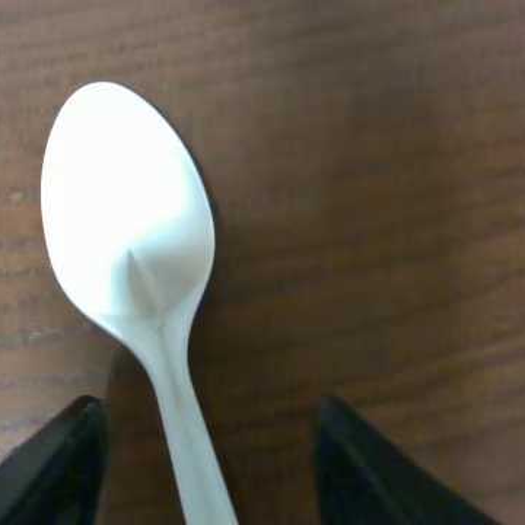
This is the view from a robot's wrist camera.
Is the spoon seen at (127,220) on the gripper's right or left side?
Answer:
left
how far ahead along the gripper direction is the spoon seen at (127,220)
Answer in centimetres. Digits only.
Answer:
3
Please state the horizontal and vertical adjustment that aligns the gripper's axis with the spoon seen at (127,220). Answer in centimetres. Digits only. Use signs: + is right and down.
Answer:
-2, -4
